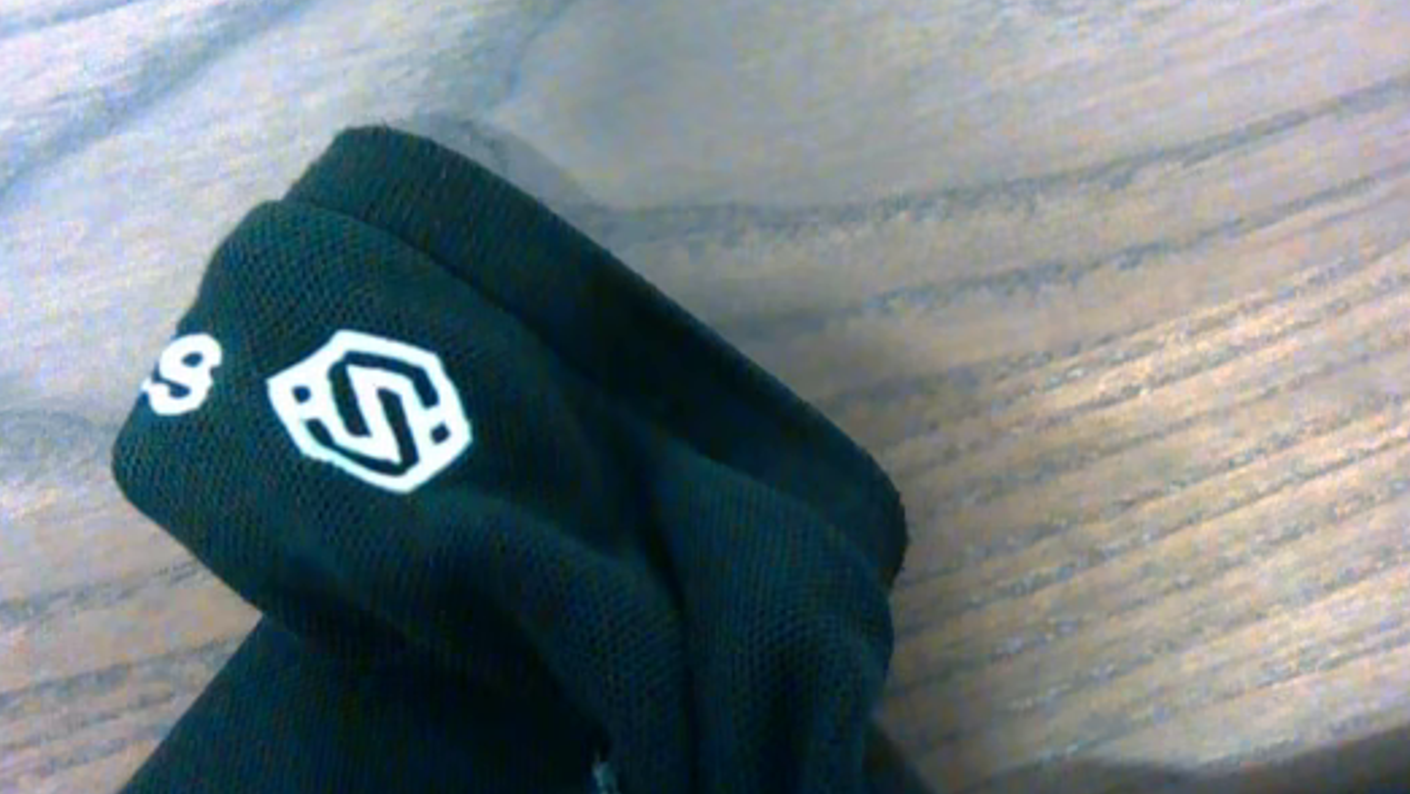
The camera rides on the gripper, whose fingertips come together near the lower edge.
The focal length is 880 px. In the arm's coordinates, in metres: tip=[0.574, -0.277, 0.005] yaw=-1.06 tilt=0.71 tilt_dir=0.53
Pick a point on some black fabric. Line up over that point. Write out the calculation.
Black fabric: pixel (598, 598)
Where the gripper would land: (730, 758)
Offset right in the image ~ -0.015 m
Offset up in the image ~ 0.018 m
Image right, in the arm's axes = (cos(yaw), sin(yaw)) = (cos(-1.06), sin(-1.06)) = (0.489, -0.872)
Image up, in the arm's axes = (-sin(yaw), cos(yaw)) = (0.872, 0.489)
Move = offset right * image right + offset up * image up = -0.015 * (0.489, -0.872) + 0.018 * (0.872, 0.489) = (0.008, 0.022) m
New position = tip + move = (0.574, -0.277) + (0.008, 0.022) = (0.582, -0.255) m
Length of the move = sqrt(0.008**2 + 0.022**2) = 0.023 m
Lined up before moving (within 0.02 m)? 0.023 >= 0.02, so no
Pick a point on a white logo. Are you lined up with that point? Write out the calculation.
White logo: pixel (368, 406)
Where the gripper would land: (730, 758)
Offset right in the image ~ -0.042 m
Offset up in the image ~ 0.039 m
Image right, in the arm's axes = (cos(yaw), sin(yaw)) = (cos(-1.06), sin(-1.06)) = (0.489, -0.872)
Image up, in the arm's axes = (-sin(yaw), cos(yaw)) = (0.872, 0.489)
Move = offset right * image right + offset up * image up = -0.042 * (0.489, -0.872) + 0.039 * (0.872, 0.489) = (0.013, 0.056) m
New position = tip + move = (0.574, -0.277) + (0.013, 0.056) = (0.587, -0.221) m
Length of the move = sqrt(0.013**2 + 0.056**2) = 0.057 m
Lined up (within 0.02 m)? 0.057 >= 0.02, so no
